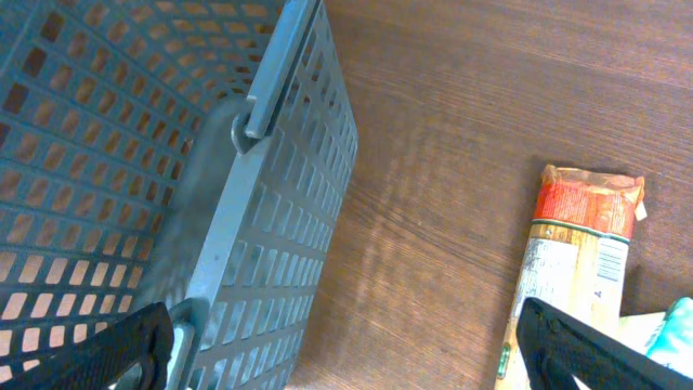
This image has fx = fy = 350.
**To remove the barcode from the shot by discarding one half, right or left, which half goes?
1) right
2) left**
1

**Of two statements, 'the barcode is left of the centre' and 'the barcode is right of the centre', which is true, the second or the first?
1) the second
2) the first**
1

